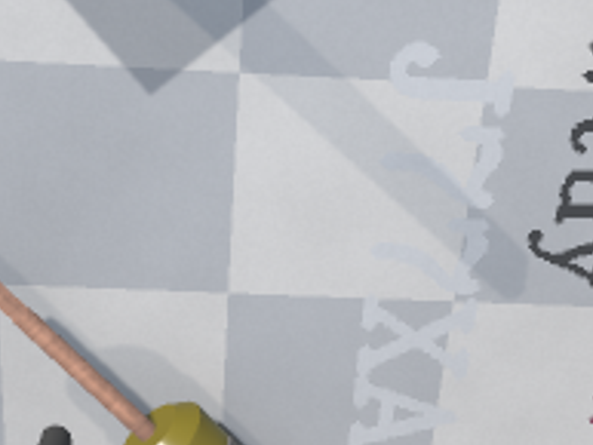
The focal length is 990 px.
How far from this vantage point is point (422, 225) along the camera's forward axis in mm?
166

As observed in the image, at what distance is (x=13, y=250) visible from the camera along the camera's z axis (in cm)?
16.4

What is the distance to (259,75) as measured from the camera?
15.4cm

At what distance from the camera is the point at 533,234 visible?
168 mm
